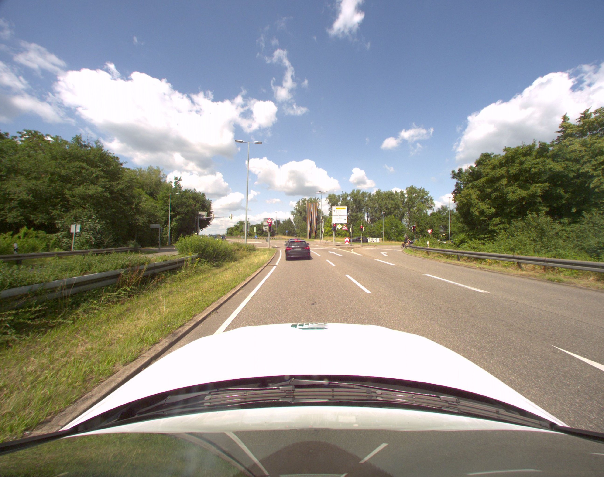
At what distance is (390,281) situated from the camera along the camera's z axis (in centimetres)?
781

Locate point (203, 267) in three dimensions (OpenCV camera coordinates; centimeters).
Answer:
(-385, 111, 848)

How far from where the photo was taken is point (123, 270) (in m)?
5.05

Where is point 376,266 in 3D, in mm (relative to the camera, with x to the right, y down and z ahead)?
(3623, 1484, 11595)

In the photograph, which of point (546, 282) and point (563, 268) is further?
point (563, 268)

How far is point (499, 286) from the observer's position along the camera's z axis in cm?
710

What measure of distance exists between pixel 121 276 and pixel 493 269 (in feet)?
45.9

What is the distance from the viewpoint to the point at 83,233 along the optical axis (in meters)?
18.2

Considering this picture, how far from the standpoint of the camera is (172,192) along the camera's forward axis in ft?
130

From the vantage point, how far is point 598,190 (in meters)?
17.9

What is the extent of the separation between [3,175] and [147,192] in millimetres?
32322

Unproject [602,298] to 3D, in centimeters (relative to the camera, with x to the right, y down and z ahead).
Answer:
(759, 156, 579)

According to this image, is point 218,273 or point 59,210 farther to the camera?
point 59,210

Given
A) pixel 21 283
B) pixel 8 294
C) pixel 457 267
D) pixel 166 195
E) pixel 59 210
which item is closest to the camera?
pixel 8 294

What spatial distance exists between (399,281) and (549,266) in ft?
22.9

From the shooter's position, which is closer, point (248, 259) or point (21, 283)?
point (21, 283)

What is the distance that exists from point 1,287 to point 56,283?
70 cm

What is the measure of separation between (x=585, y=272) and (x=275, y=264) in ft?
42.0

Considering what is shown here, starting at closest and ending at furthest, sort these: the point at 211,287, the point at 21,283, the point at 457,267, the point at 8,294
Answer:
the point at 8,294 < the point at 21,283 < the point at 211,287 < the point at 457,267

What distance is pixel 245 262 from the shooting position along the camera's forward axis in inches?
484

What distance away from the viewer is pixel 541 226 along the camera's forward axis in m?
16.0

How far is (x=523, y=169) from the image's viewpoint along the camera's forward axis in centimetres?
1866

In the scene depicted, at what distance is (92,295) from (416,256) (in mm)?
19146
